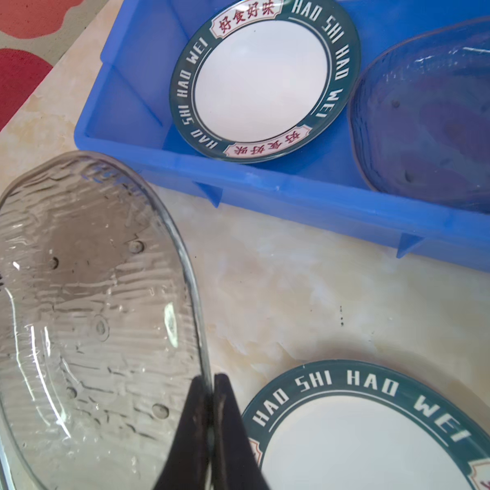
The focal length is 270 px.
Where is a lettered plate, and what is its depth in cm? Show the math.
Pixel: (266, 72)
Edge pixels: (171, 81), (355, 81)
Span in the image = 355 - 171 = 184 px
Physical span ~ 17.6 cm
Distance from the camera = focal length * physical span / span in the image = 270 * 17.6 / 184 = 25.8 cm
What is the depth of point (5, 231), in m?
0.144
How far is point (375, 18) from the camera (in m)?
0.256
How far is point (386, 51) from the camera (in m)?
0.222
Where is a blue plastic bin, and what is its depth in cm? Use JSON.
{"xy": [309, 188], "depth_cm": 14.7}
